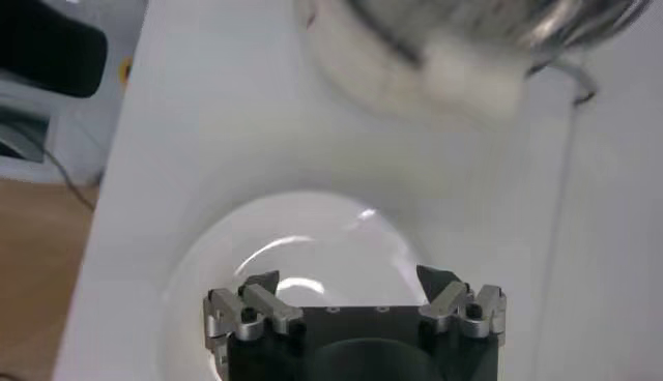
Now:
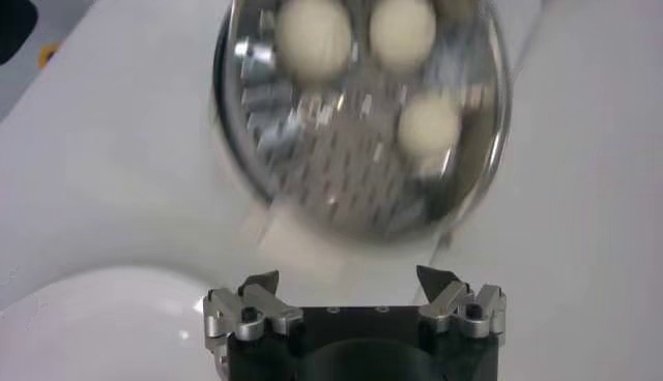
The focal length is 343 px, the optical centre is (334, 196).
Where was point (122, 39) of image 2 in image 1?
out of view
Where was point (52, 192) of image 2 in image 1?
[185, 147]
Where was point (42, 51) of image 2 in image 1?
[121, 68]
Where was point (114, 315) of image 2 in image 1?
[273, 251]
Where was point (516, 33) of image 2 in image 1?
out of view
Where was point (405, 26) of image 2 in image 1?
out of view
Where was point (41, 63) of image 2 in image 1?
[123, 81]
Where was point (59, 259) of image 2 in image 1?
[210, 209]
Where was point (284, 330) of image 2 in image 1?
on the gripper
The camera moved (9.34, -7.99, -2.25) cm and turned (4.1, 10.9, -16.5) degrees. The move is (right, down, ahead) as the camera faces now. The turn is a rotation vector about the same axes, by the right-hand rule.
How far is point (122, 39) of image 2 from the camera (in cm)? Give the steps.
Same point in image 1: out of view, so can't triangulate
Estimated depth ≈ 39.7 cm
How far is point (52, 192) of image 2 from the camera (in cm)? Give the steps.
Same point in image 1: (185, 147)
Lens distortion: small
Without the rotation = (185, 147) rotated by (-4.1, -10.9, 16.5) degrees = (122, 114)
Parallax in y = 114 − 192 = -78 px
Pixels from centre = 114 − 196 = -82 px
Depth = (focal length × move down − pixels from centre × move ahead) ÷ parallax = (343 × (-7.99) − (-82) × (-2.25)) ÷ (-78) = (-2740.57 − 184.5) ÷ (-78) = -2925.07 ÷ (-78) = 37.5 cm
